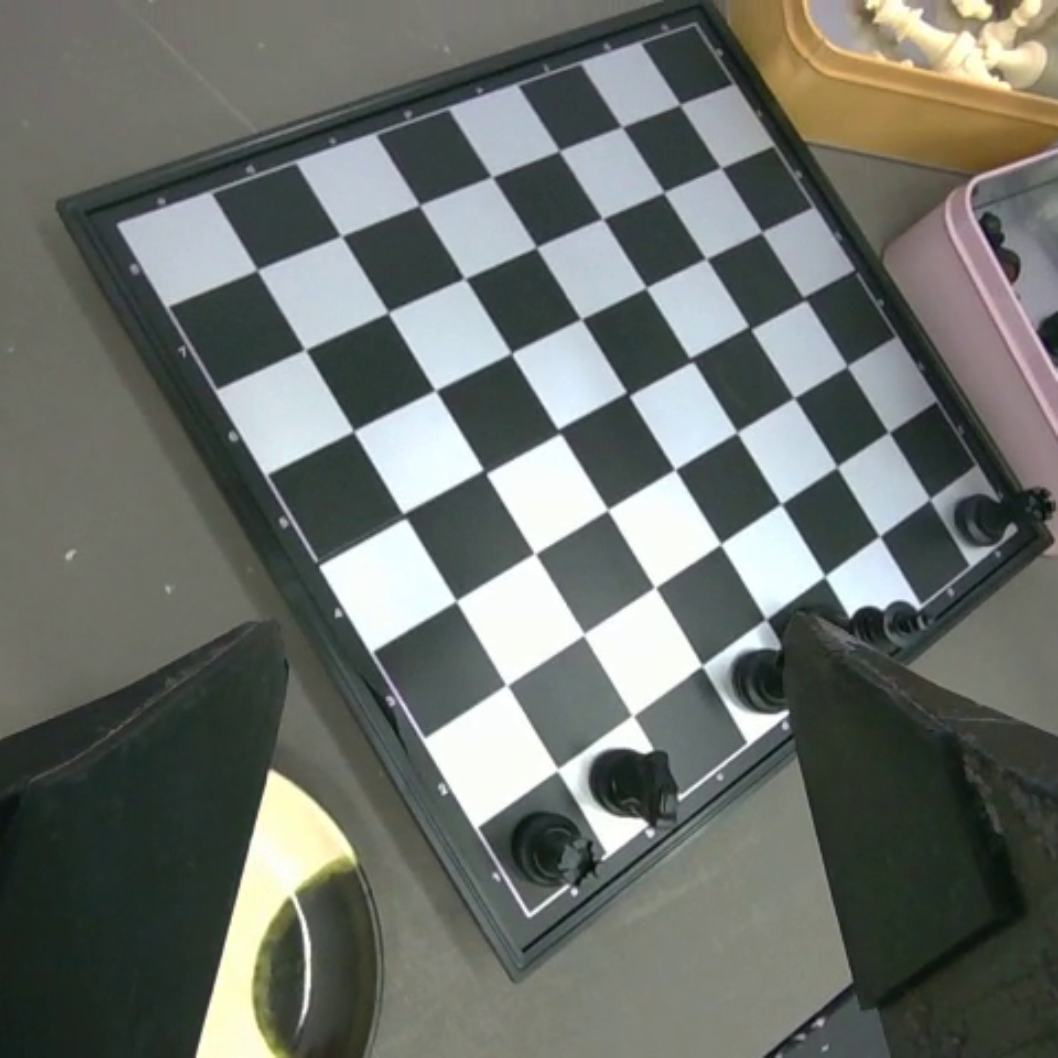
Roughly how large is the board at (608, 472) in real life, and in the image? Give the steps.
Physical size ≈ 31.1 cm
Edges: (384, 98), (782, 761)
Size in pixels = √((782 − 384)² + (761 − 98)²) = 773 px
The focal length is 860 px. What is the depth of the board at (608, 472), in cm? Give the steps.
Distance = focal length × physical size ÷ size in pixels = 860 × 31.1 ÷ 773 = 34.6 cm
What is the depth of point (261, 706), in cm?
13.7
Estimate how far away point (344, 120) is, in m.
0.344
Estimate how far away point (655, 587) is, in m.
0.338
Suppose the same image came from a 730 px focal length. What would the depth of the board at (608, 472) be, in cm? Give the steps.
Distance = focal length × physical size ÷ size in pixels = 730 × 31.1 ÷ 773 = 29.4 cm
